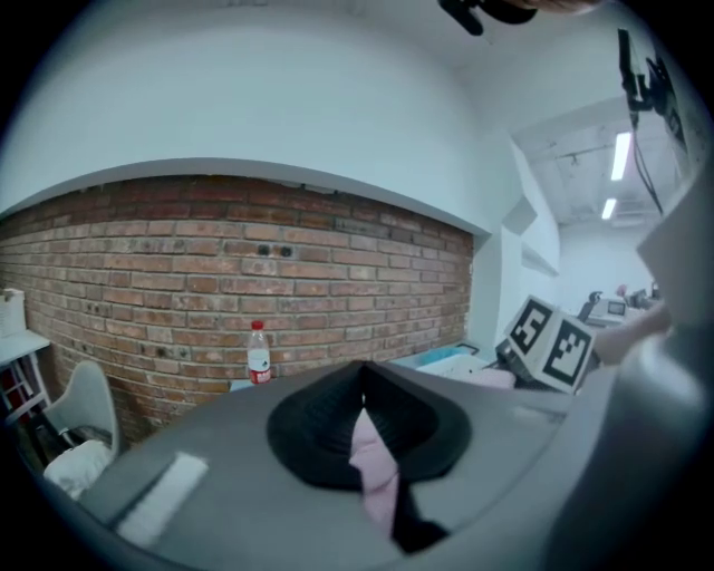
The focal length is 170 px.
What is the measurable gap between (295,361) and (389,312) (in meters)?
0.421

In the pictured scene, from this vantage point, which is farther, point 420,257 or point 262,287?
point 420,257

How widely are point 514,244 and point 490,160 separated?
579 mm

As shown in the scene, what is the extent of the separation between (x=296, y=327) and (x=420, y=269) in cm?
58.8

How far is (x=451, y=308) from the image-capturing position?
88.1cm

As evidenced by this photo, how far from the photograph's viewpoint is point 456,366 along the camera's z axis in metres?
0.318

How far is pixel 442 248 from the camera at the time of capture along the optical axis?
828 mm

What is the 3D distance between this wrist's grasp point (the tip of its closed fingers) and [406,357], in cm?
74.2

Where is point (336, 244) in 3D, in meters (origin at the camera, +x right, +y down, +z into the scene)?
(-0.081, -0.129, 0.594)

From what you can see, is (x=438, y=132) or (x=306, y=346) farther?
(x=438, y=132)

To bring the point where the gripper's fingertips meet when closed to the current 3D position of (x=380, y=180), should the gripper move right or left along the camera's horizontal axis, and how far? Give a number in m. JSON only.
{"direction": "right", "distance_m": 0.064}

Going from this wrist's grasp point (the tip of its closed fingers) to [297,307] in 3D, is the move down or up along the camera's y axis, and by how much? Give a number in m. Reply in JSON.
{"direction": "down", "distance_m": 0.037}

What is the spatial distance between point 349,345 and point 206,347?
1.667ft

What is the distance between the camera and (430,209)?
63.1 centimetres

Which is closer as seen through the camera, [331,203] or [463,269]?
[331,203]

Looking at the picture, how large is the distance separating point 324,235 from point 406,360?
64.1cm

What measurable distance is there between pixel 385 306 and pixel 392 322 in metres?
0.086

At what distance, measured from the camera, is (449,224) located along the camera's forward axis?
0.845m

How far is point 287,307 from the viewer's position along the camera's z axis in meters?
0.531

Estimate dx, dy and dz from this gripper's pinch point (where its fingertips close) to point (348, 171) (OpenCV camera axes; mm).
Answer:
(-38, -380, 341)

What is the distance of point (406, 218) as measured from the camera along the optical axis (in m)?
0.720

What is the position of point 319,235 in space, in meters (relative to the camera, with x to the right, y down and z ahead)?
(-0.136, -0.156, 0.567)

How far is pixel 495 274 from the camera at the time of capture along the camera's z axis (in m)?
0.827

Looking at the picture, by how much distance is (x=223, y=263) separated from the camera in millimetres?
442

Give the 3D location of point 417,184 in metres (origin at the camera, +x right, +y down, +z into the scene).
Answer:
(0.220, -0.360, 0.562)

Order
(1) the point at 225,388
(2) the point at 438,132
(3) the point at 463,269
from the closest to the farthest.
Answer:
(1) the point at 225,388, (2) the point at 438,132, (3) the point at 463,269

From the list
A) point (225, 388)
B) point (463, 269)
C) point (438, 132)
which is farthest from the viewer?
point (463, 269)
